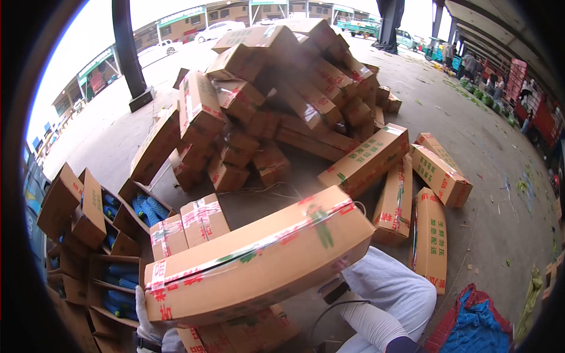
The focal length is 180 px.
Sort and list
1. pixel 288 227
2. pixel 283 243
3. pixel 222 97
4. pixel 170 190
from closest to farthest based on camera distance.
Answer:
pixel 283 243
pixel 288 227
pixel 222 97
pixel 170 190

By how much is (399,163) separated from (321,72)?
621mm

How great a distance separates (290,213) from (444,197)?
74.1 cm

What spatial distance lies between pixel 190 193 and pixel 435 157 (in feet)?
4.492

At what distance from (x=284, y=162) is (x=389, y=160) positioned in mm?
519

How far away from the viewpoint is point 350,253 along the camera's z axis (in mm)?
315

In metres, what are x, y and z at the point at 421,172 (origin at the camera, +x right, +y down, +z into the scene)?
(0.698, -0.045, 0.855)

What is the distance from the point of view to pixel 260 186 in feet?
2.955

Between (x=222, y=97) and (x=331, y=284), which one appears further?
(x=222, y=97)

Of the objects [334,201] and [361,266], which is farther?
[361,266]

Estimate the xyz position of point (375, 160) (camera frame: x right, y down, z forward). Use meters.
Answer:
(0.350, -0.086, 0.763)

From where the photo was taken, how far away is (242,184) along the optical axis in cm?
87.4

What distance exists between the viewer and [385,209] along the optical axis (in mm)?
709

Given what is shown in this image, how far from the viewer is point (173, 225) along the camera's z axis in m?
0.498

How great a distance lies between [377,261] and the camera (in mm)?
520

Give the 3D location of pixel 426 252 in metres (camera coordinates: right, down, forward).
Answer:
(0.521, 0.295, 0.553)

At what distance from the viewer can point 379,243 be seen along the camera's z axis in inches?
28.06

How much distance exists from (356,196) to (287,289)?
59.5 centimetres

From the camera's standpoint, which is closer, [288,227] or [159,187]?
[288,227]

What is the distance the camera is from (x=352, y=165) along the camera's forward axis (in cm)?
77.4

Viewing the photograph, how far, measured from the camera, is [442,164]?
0.699 m

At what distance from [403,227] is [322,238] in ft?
1.727

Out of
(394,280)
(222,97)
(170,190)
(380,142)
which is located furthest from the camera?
(170,190)
